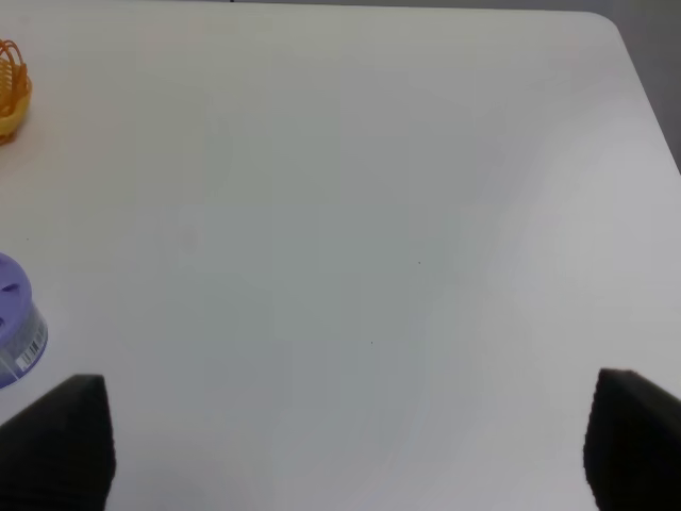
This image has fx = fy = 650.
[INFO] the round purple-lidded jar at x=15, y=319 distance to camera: 35.5 centimetres
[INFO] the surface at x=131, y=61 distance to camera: 58.6 centimetres
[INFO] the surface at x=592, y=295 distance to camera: 45.9 centimetres
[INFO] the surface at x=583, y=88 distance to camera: 60.2 centimetres
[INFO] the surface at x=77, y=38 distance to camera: 60.1 centimetres
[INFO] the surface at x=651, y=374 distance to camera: 42.3 centimetres
